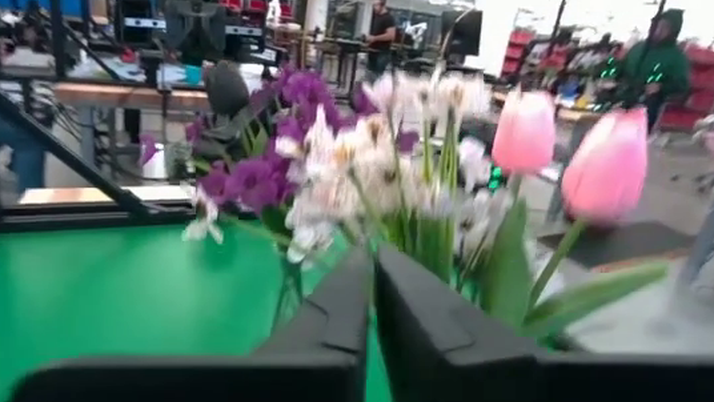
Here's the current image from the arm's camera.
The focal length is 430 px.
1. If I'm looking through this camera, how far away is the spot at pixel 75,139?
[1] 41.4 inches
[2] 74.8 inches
[2] 74.8 inches
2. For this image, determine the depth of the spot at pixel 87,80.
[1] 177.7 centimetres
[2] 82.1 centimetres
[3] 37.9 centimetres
[1] 177.7 centimetres
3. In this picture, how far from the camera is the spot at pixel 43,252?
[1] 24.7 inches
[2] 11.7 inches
[1] 24.7 inches
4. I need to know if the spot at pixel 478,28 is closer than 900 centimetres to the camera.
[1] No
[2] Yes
[2] Yes
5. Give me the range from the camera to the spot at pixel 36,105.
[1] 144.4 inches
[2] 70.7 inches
[2] 70.7 inches
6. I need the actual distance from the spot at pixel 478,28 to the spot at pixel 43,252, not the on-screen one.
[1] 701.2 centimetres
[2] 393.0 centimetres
[2] 393.0 centimetres
